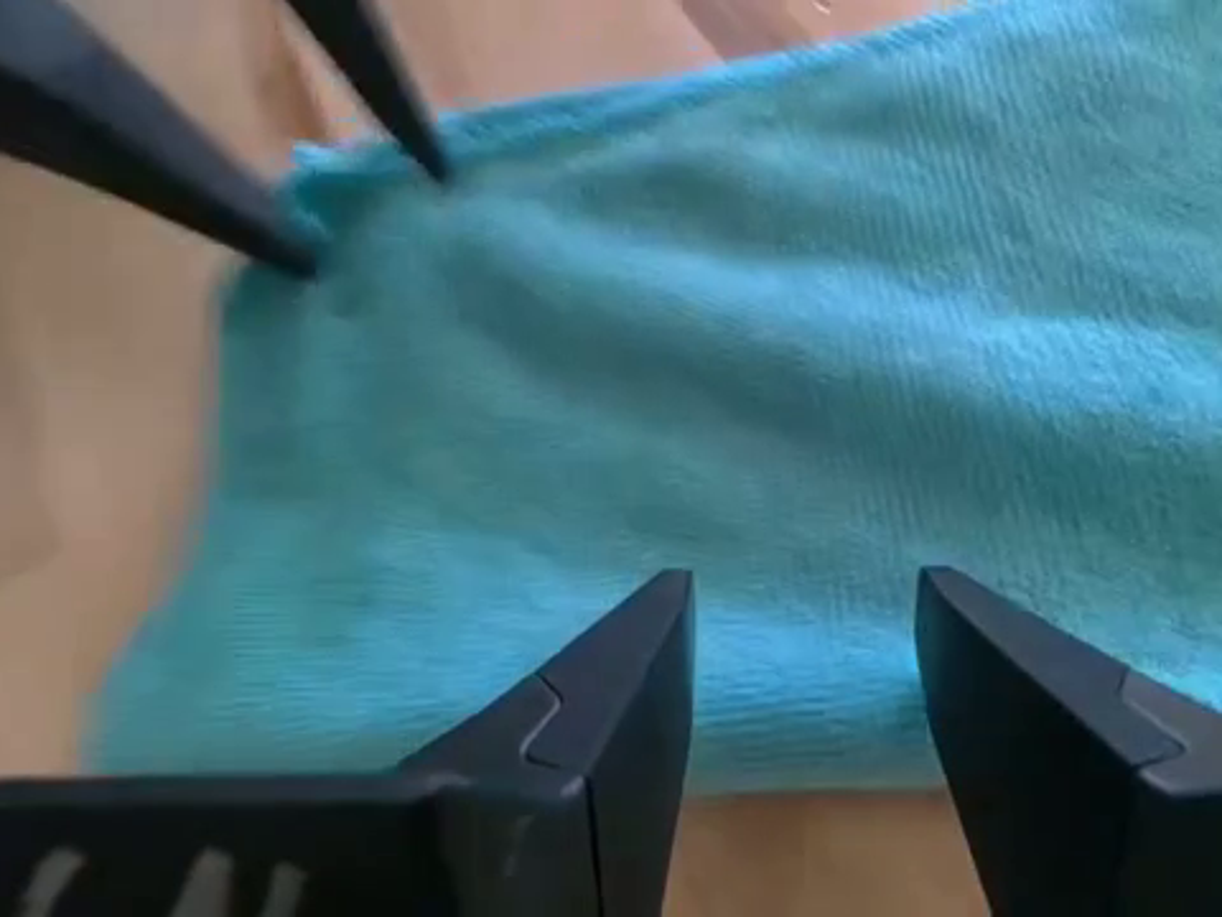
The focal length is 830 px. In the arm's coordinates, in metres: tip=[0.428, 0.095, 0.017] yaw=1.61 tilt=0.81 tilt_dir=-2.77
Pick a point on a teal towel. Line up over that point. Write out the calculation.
Teal towel: pixel (1024, 291)
Spot straight below the gripper: (839, 629)
Offset right in the picture ≈ 0.034 m
Offset up in the picture ≈ 0.055 m
Picture right, in the arm's axes = (cos(yaw), sin(yaw)) = (cos(1.61), sin(1.61)) = (-0.039, 0.999)
Picture up, in the arm's axes = (-sin(yaw), cos(yaw)) = (-0.999, -0.039)
Move = offset right × picture right + offset up × picture up = 0.034 × (-0.039, 0.999) + 0.055 × (-0.999, -0.039) = (-0.056, 0.032) m
Target = tip + move = (0.428, 0.095) + (-0.056, 0.032) = (0.372, 0.127) m
Length of the move = √((-0.056)² + 0.032²) = 0.064 m
Lined up already (within 0.02 m)? 0.064 ≥ 0.02, so no
